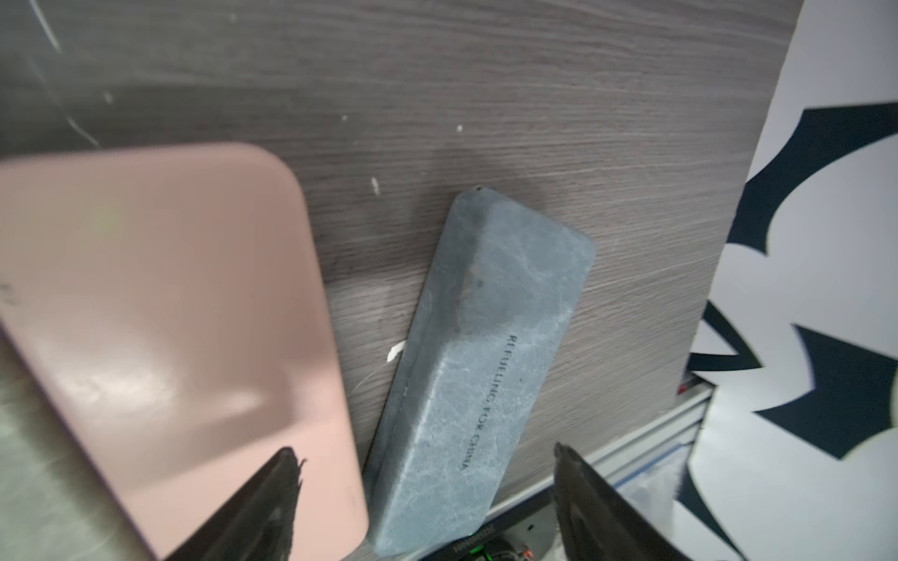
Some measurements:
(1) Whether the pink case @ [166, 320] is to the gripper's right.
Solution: No.
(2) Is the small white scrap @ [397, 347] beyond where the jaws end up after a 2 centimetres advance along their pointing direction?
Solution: Yes.
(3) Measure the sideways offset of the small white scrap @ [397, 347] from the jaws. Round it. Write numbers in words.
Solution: Two centimetres left.
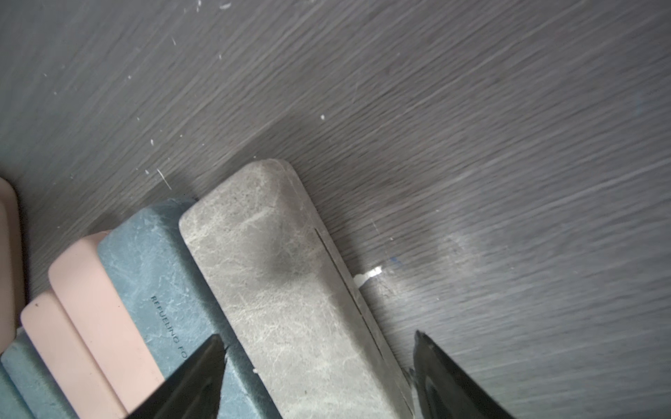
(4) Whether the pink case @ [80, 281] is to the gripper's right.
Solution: No.
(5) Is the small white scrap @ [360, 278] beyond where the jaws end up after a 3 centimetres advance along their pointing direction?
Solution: Yes.
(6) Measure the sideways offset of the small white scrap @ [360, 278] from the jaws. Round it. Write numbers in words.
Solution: Two centimetres right.
